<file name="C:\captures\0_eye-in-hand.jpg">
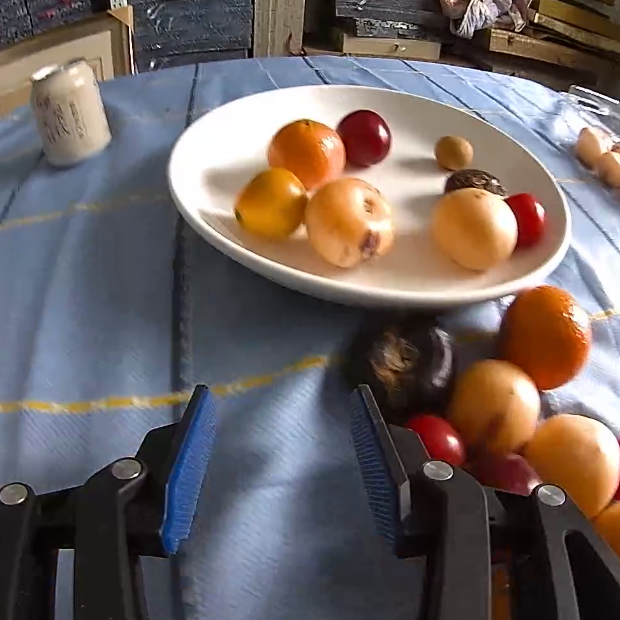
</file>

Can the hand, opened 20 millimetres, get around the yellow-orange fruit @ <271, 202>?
Nope
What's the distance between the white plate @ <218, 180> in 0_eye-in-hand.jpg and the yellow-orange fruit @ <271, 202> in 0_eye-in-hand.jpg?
Approx. 75 millimetres
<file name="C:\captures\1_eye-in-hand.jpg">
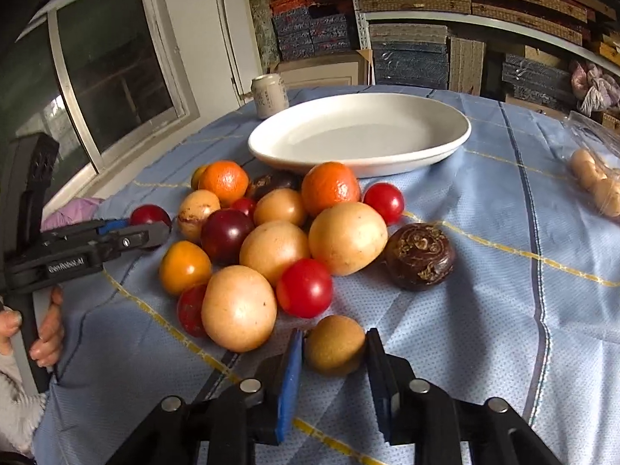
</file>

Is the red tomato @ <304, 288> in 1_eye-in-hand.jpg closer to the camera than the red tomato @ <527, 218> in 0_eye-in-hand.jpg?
Yep
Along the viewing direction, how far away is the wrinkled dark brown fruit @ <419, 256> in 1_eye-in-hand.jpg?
Approx. 139 millimetres
